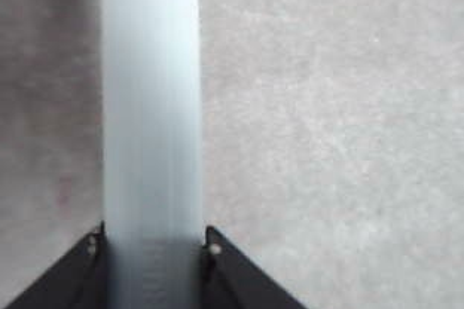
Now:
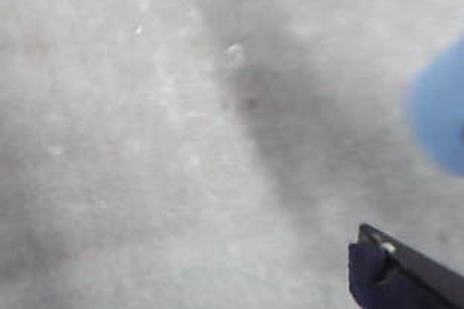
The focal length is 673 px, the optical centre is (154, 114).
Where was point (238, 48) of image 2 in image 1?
out of view
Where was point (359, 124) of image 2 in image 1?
out of view
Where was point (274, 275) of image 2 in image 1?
out of view
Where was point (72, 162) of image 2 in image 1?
out of view
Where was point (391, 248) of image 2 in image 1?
on the gripper
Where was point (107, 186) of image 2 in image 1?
out of view
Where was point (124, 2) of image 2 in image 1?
out of view
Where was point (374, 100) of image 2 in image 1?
out of view
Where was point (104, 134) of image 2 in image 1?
out of view
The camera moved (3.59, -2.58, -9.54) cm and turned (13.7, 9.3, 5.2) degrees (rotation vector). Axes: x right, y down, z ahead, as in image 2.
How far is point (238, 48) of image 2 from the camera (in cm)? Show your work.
In image 1: out of view, so can't triangulate
Depth ≈ 49.1 cm
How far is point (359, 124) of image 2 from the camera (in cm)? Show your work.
In image 1: out of view, so can't triangulate
Depth ≈ 50.2 cm
